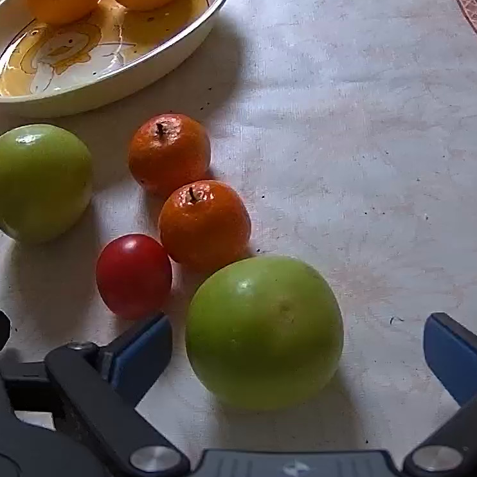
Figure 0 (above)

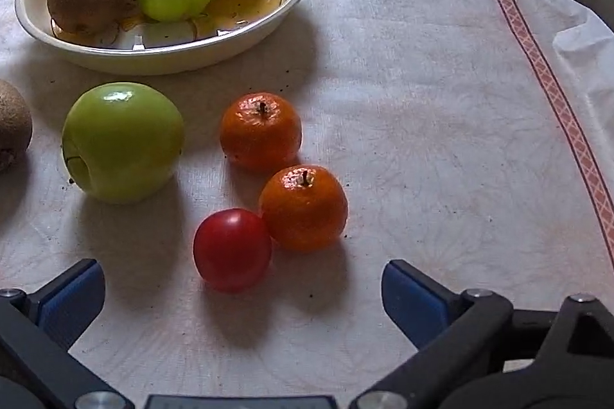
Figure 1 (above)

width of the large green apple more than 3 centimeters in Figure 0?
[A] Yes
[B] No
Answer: A
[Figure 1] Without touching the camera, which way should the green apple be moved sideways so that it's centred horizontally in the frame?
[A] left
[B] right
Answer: B
